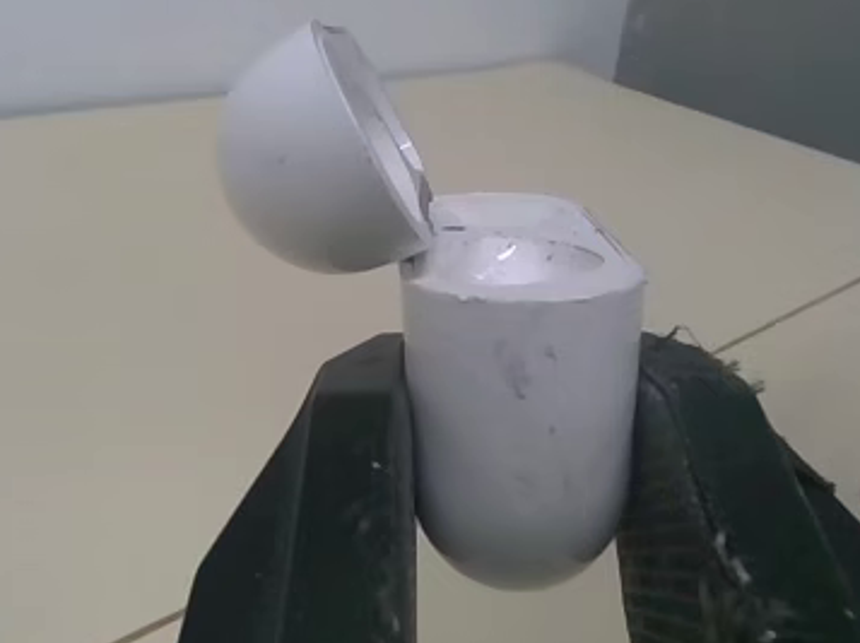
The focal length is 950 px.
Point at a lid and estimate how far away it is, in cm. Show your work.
Pixel: (324, 181)
Edges: (263, 57), (368, 269)
Apparent size = √((368 − 263)² + (269 − 57)²) = 237 px
True size ≈ 1.9 cm
Distance from the camera = focal length × true size / apparent size = 950 × 1.9 / 237 = 7.6 cm
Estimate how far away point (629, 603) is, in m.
0.081
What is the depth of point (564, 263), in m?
0.077
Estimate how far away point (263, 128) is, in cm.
7.2
